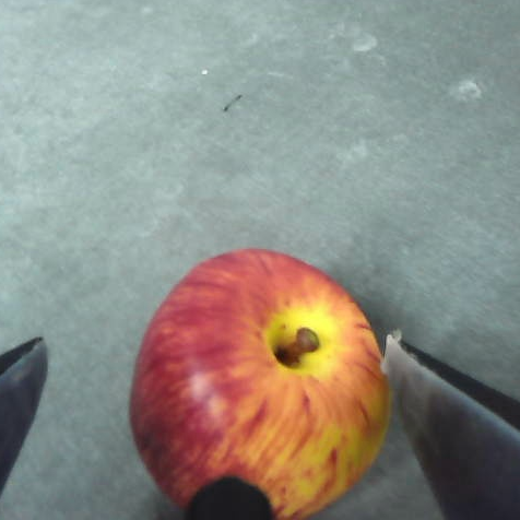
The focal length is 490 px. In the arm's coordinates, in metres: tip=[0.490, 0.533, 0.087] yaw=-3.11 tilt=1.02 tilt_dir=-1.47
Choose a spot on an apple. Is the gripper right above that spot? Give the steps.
Apple: pixel (261, 388)
Going straight down, the gripper lands at: (222, 351)
Gap right in the image ≈ 0.010 m
Gap up in the image ≈ -0.017 m
Image right, in the arm's axes = (cos(yaw), sin(yaw)) = (cos(-3.11), sin(-3.11)) = (-1.000, -0.032)
Image up, in the arm's axes = (-sin(yaw), cos(yaw)) = (0.032, -1.000)
Move = gap right × image right + gap up × image up = 0.010 × (-1.000, -0.032) + (-0.017) × (0.032, -1.000) = (-0.011, 0.017) m
Goal = tip + move = (0.490, 0.533) + (-0.011, 0.017) = (0.479, 0.550) m
Length of the move = √((-0.011)² + 0.017²) = 0.02025 m
Lined up (within 0.02 m)? 0.02025 ≥ 0.02, so no
